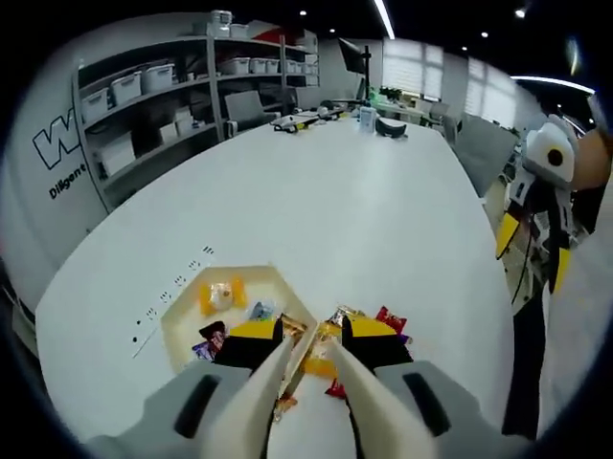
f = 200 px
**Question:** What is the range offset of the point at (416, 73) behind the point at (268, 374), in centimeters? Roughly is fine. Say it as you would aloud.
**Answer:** Three hundred twenty-nine centimetres

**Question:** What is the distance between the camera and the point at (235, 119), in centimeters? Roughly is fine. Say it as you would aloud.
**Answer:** Two hundred centimetres

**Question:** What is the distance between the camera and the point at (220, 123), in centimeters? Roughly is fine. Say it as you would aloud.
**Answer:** One hundred ninety-one centimetres

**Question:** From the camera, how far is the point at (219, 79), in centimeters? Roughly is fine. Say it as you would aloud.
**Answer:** One hundred sixty-two centimetres

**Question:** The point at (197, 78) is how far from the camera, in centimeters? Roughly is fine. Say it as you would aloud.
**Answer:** One hundred sixty-five centimetres

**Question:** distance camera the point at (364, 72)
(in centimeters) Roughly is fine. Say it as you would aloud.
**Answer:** One hundred forty-six centimetres

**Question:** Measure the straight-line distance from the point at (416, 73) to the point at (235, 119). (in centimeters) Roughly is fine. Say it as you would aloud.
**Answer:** Four hundred fifty-four centimetres

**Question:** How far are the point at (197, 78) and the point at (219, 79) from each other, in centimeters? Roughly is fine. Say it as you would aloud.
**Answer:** Forty centimetres

